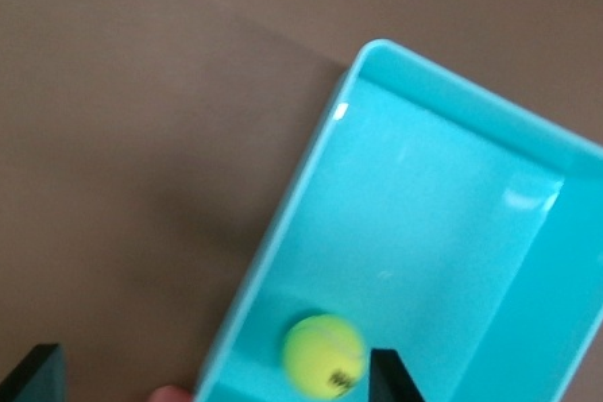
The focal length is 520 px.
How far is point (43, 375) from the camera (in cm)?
13.6
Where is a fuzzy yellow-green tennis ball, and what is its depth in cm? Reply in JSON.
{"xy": [323, 350], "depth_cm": 40.9}
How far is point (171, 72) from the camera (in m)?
0.44
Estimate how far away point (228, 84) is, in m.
0.44
